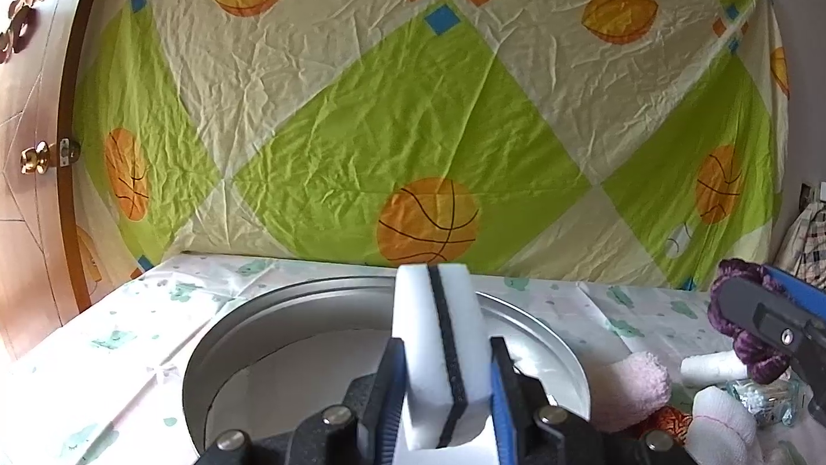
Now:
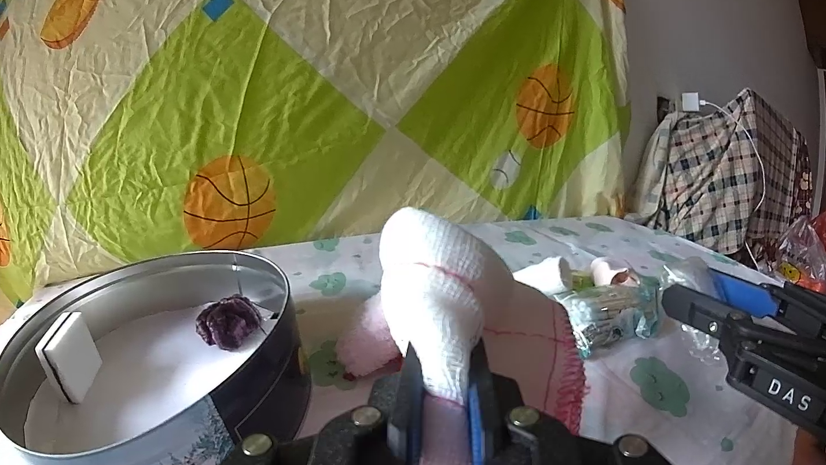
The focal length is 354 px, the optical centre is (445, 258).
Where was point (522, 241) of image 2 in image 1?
[686, 314]
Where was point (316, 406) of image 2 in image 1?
hidden
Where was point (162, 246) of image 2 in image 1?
[343, 248]
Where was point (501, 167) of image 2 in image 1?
[675, 237]
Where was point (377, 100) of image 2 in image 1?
[590, 156]
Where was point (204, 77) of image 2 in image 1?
[425, 91]
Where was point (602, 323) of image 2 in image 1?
[767, 410]
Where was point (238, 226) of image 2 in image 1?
[433, 248]
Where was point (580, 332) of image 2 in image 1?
[753, 415]
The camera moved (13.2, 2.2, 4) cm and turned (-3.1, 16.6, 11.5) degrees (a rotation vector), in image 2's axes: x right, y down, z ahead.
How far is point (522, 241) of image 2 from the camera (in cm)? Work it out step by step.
Same point in image 1: (686, 314)
Lens distortion: too large to triangulate
Depth ≈ 53.0 cm
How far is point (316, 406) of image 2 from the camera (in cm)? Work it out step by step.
Same point in image 1: hidden, so can't triangulate
Depth ≈ 20.5 cm
